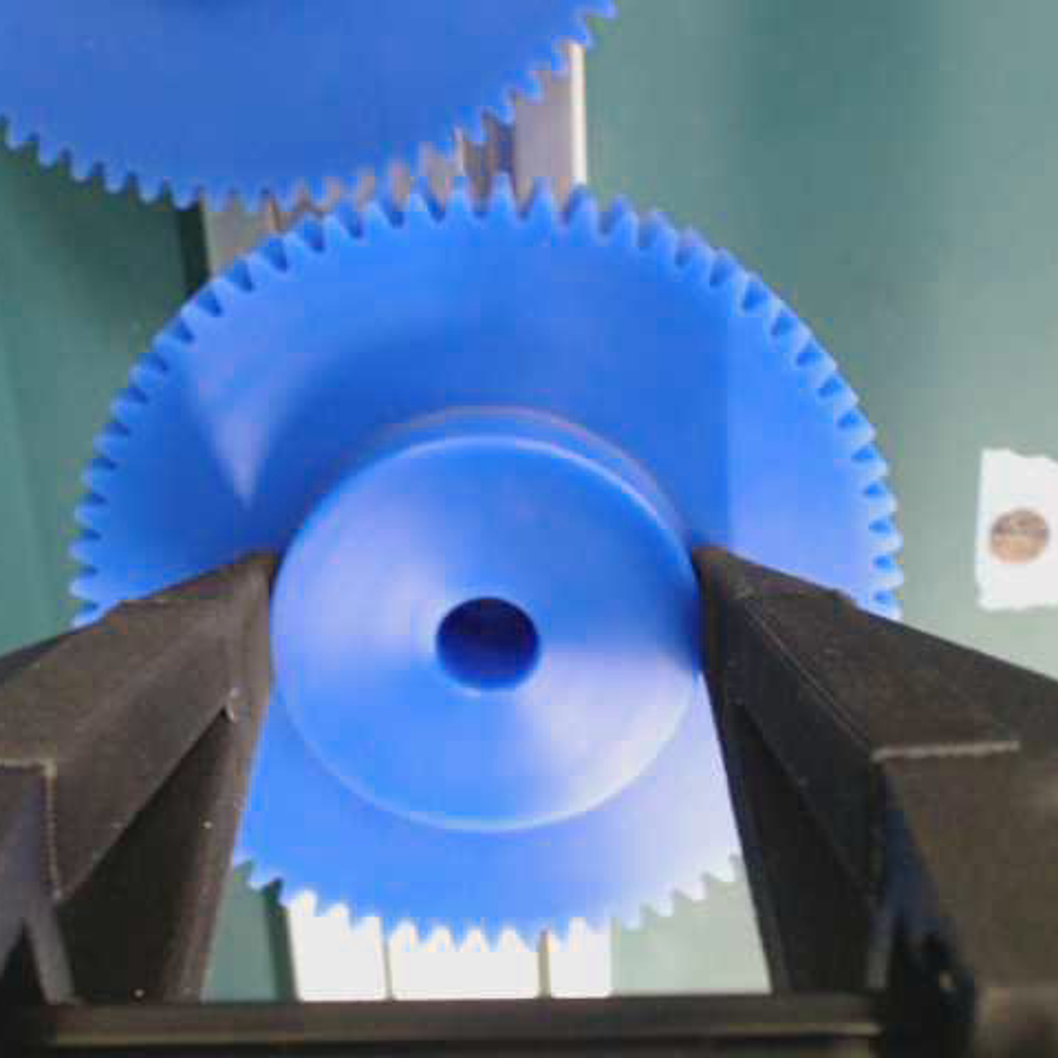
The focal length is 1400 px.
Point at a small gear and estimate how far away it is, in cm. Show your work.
Location: (486, 640)
Opposite edges: (289, 237), (711, 872)
Size in the image = √((711 - 289)² + (872 - 237)²) = 762 px
True size ≈ 9.2 cm
Depth = focal length × true size / size in the image = 1400 × 9.2 / 762 = 16.9 cm
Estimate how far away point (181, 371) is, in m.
0.16
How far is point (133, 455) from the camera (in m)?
0.16
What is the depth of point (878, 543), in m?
0.17
